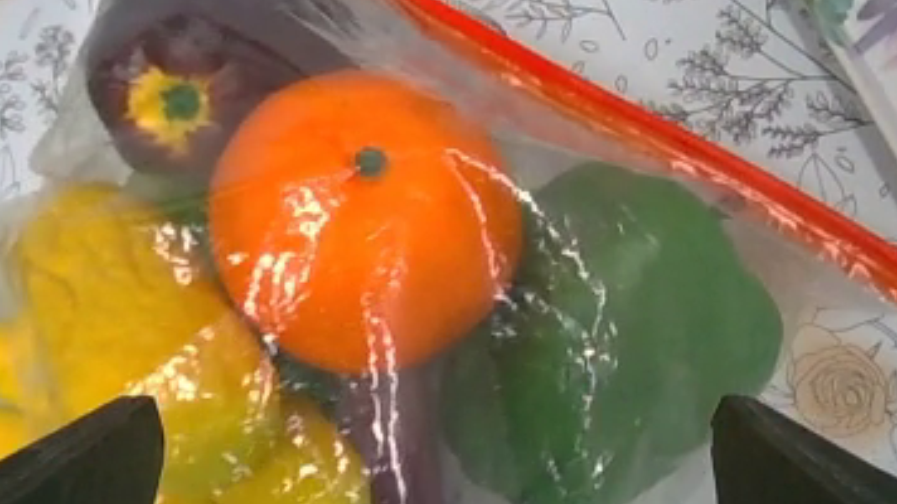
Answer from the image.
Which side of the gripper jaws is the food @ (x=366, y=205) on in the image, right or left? left
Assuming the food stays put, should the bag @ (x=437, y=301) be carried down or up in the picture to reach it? up
